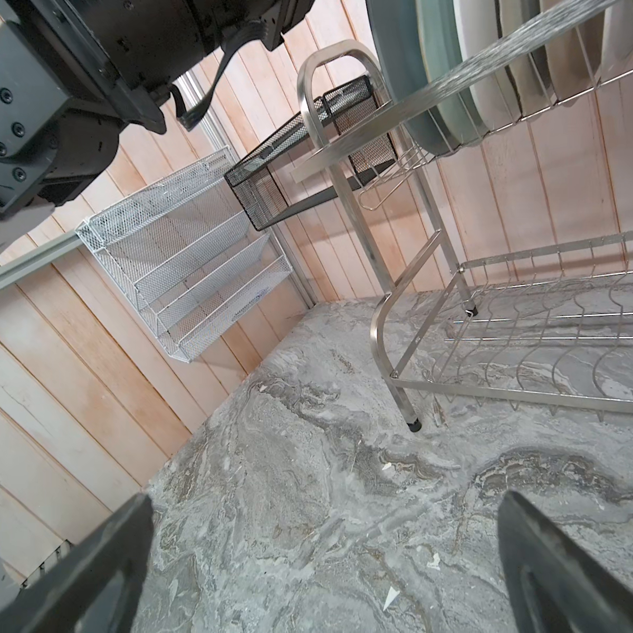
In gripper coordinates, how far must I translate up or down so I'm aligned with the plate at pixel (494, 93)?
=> 10.5 centimetres up
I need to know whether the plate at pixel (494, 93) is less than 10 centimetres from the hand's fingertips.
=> no
